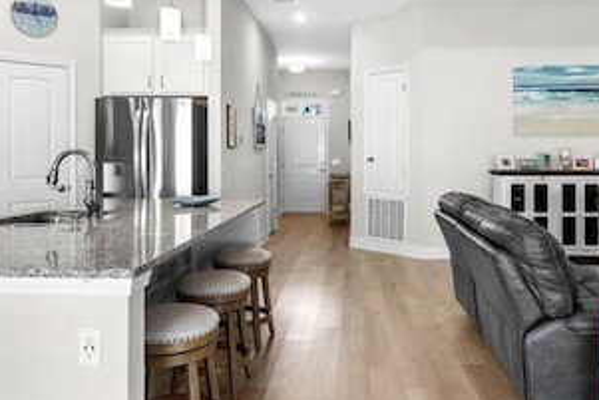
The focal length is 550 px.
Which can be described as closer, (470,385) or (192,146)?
(470,385)

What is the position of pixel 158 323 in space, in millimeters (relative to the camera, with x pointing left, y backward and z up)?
(512, -2095, -447)

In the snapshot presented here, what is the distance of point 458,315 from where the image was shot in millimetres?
4148

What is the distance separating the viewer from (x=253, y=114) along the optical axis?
7.08 meters

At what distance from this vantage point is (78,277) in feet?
5.48

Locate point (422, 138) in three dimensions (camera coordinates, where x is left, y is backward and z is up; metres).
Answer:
(-1.48, -6.37, 0.74)

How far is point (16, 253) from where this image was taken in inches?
73.3

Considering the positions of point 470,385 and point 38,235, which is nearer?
point 38,235

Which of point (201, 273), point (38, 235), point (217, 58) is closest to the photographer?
point (38, 235)

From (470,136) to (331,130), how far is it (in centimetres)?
504

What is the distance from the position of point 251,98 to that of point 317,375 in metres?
4.58

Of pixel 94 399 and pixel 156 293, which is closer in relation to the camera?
pixel 94 399

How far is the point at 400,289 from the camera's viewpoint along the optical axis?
4.94 metres

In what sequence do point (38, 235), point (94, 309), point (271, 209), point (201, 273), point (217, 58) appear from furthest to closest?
point (271, 209)
point (217, 58)
point (201, 273)
point (38, 235)
point (94, 309)

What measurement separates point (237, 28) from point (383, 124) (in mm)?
2148

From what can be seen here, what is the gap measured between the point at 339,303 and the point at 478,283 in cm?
157

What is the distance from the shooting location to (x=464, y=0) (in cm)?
605

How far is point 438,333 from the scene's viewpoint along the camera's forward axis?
3.73 m

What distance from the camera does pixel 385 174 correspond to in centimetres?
685

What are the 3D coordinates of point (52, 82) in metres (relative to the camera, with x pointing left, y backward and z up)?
(2.17, -4.95, 1.06)

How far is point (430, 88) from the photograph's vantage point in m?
6.31

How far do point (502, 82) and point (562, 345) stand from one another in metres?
4.57

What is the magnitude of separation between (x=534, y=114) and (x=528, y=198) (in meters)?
1.08
